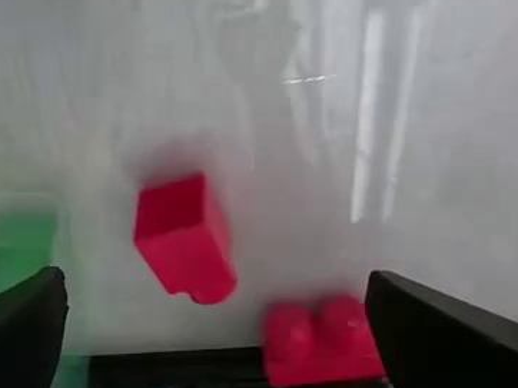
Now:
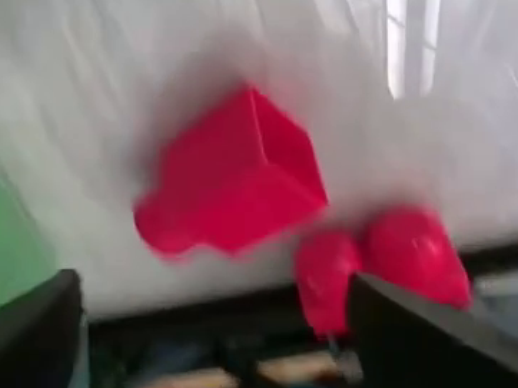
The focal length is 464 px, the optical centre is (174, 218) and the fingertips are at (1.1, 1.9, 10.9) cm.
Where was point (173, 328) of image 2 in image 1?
[157, 368]
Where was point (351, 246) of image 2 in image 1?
[306, 320]
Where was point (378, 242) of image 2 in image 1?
[325, 320]
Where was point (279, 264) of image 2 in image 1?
[251, 325]
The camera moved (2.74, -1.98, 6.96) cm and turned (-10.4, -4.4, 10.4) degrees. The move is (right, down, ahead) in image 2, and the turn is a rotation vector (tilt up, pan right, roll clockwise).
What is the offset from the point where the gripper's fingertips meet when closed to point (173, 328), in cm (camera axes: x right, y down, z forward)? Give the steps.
Match in image 1: (157, 368)
Lens distortion: small
Corrected for the turn = (157, 368) rotated by (10.4, 4.4, -10.4) degrees = (211, 277)
Parallax in y = 277 − 328 = -51 px
Pixels from centre = 277 − 218 = 59 px
Depth = (focal length × move down − pixels from centre × move ahead) / parallax = (464 × (-1.98) − 59 × 6.96) / (-51) = (-918.72 − 410.64) / (-51) = -1329.36 / (-51) = 26.1 cm
Right of the camera = (x − centre x) × depth / focal length = (173 − 174) × 26.1 / 464 = -0.1 cm
Down from the camera = (y − centre y) × depth / focal length = (328 − 218) × 26.1 / 464 = 6.2 cm
From the fingertips = (right, down, depth) − fingertips = (-0.1, 6.2, 26.1) − (1.1, 1.9, 10.9) = (-1.2, 4.3, 15.2) cm
Between the fingers? no
